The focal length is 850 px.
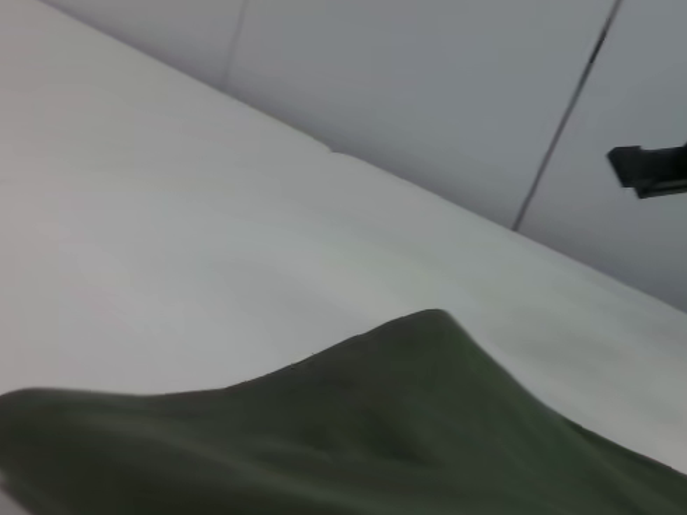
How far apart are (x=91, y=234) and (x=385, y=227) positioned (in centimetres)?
28.5

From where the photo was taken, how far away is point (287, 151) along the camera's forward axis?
0.841 metres

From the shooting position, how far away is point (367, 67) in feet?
3.083

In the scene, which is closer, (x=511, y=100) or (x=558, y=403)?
(x=558, y=403)

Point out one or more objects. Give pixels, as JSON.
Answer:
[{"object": "cloth", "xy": [398, 476]}]

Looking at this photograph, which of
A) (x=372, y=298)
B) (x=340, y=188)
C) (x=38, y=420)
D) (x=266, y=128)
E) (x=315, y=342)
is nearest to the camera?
(x=38, y=420)

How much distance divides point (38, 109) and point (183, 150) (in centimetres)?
12.1

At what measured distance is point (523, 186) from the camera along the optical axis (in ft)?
2.904

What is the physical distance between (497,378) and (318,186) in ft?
1.134

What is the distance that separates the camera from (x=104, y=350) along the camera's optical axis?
15.31 inches

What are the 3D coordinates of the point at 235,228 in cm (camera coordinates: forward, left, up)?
(59.4, 7.5, 2.0)

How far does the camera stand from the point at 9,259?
43.7 cm

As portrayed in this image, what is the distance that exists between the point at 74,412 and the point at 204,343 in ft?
0.391

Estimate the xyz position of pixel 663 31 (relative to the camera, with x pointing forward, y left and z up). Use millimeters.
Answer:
(801, -291, 206)

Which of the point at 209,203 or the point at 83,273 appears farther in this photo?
the point at 209,203

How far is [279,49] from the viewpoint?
98.3 cm

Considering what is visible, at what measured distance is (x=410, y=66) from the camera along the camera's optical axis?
0.917 m

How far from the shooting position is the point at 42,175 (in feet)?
1.841
